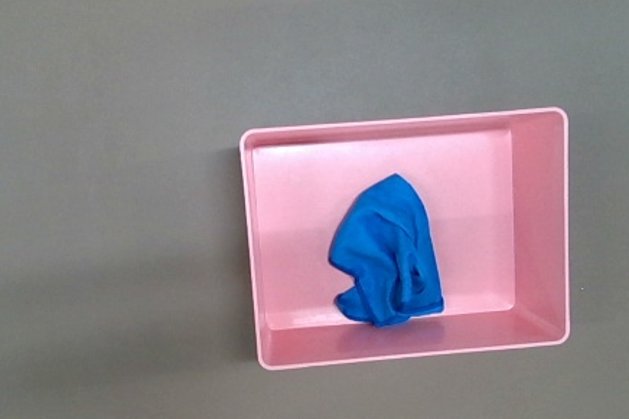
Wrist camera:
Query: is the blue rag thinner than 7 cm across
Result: No
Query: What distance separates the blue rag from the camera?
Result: 62.1 cm or so.
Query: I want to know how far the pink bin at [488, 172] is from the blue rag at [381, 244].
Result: approx 15.5 cm
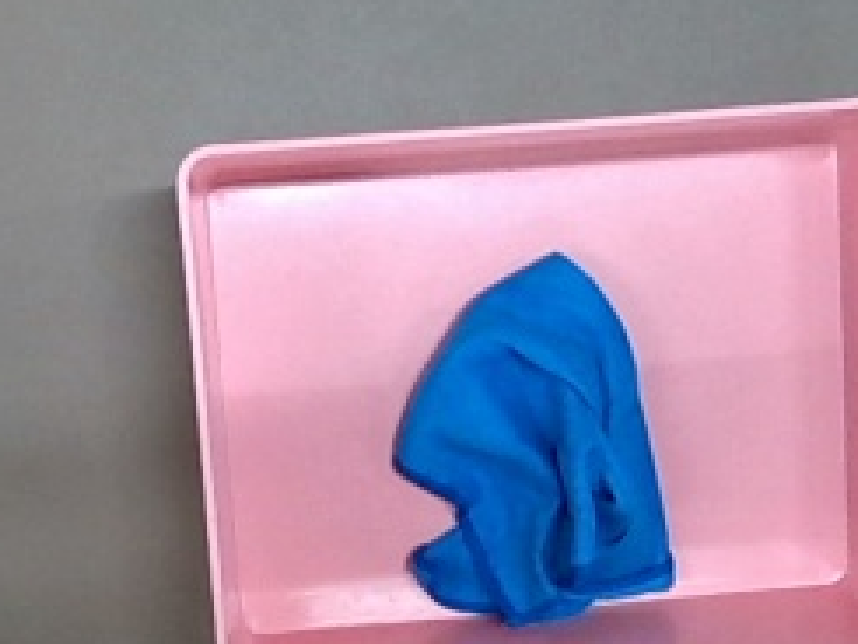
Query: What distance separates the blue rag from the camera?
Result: 61.9 cm or so.
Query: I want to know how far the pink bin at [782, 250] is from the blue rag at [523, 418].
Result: approx 15.3 cm
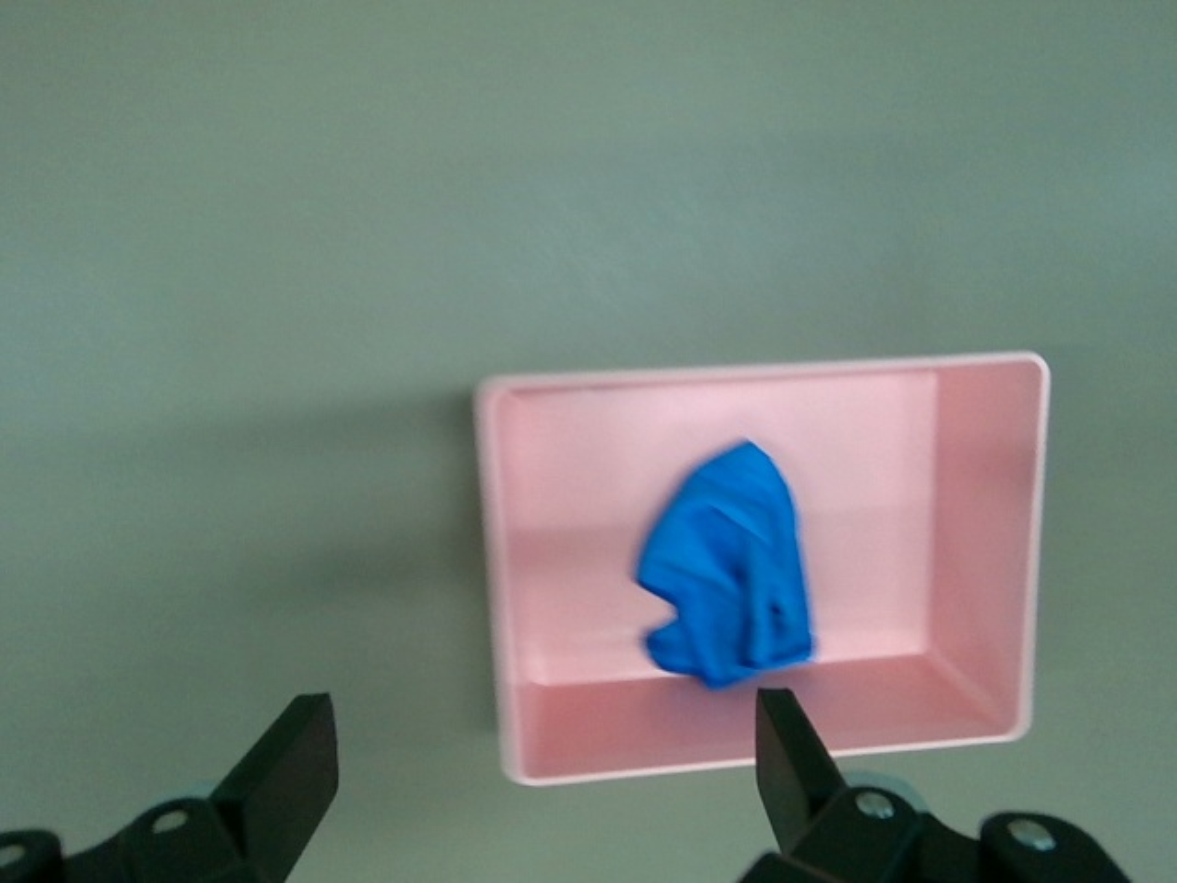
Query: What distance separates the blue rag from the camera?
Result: 47.7 cm or so.
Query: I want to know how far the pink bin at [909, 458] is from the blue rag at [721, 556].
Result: approx 15.7 cm
